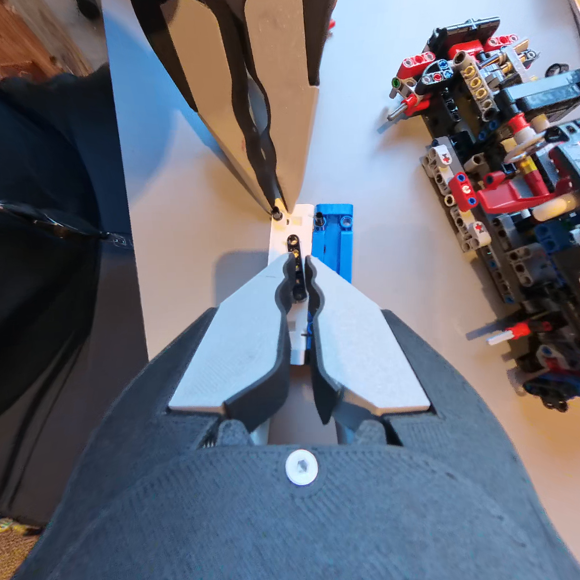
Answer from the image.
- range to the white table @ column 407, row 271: 6.7 in.
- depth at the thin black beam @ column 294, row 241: 6.4 in.
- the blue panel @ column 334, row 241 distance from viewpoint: 6.5 in.
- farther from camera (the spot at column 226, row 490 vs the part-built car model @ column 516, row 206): The part-built car model @ column 516, row 206.
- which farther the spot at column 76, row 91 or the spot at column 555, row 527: The spot at column 76, row 91.
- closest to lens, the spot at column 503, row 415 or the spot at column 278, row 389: The spot at column 278, row 389.
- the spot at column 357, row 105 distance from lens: 7.5 in.
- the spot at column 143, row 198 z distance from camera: 6.8 in.
